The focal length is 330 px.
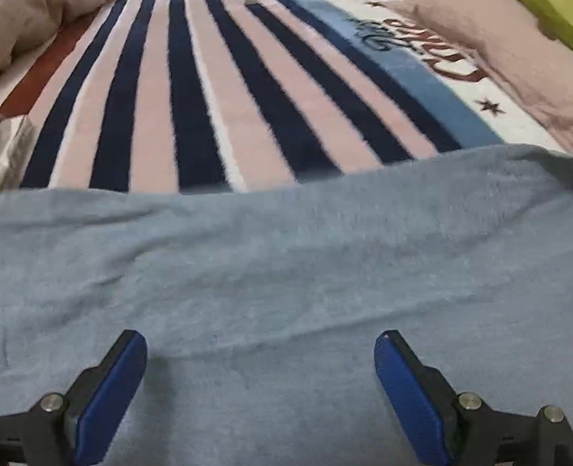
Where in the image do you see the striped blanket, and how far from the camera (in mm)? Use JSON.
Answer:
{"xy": [178, 98], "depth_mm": 278}

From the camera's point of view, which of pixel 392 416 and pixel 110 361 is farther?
pixel 392 416

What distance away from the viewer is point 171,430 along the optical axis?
0.106 metres

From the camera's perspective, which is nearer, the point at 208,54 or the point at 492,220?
the point at 492,220

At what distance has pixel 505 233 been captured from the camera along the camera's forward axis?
179 mm

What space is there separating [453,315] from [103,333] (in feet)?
0.544

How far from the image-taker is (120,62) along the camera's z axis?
342 mm

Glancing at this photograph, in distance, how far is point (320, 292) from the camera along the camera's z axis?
0.149 meters

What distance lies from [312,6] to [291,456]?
2.087 ft

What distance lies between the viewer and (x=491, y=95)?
1.051ft

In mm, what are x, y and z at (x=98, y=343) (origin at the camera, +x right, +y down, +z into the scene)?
(-83, 49, 123)

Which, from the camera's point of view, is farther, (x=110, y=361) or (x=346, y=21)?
(x=346, y=21)

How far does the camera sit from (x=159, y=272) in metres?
0.147

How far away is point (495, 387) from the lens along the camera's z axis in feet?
0.390

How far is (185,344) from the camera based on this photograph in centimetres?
12.9

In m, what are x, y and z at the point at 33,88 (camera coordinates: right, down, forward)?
(-0.336, -0.201, 0.315)

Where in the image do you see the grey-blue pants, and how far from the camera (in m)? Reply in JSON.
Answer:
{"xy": [243, 259], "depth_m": 0.154}

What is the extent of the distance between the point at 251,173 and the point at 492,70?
0.384 m

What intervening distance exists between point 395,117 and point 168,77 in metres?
0.234
